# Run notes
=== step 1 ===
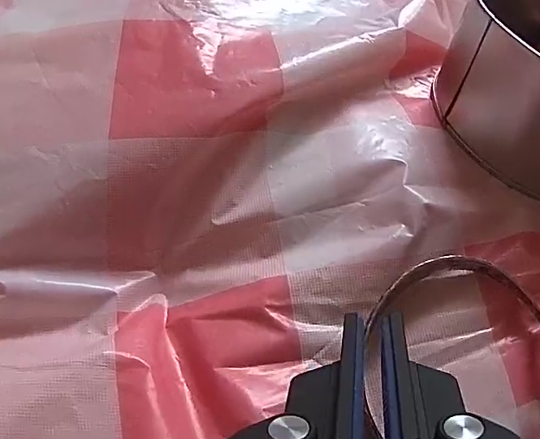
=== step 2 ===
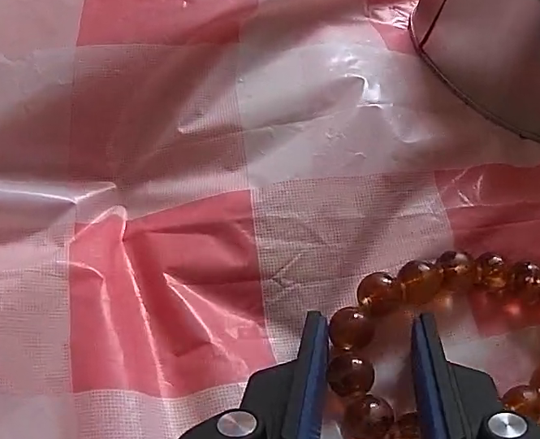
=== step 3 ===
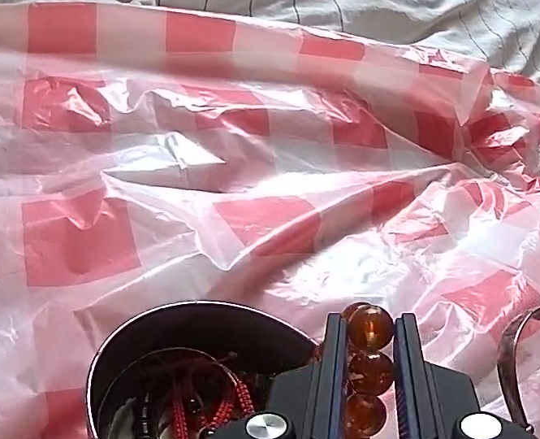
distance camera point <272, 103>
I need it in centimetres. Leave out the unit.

36.7

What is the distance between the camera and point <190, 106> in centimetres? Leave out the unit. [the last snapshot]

33.1

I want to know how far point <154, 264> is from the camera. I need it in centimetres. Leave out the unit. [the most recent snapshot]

23.6

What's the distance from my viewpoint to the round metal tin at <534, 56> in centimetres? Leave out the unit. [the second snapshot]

14.2

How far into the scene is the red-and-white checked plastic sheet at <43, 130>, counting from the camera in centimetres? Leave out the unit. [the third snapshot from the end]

14.7

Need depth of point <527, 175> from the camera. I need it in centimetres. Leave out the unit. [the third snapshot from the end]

16.3

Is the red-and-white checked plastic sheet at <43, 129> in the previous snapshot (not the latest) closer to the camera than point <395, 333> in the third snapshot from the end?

No

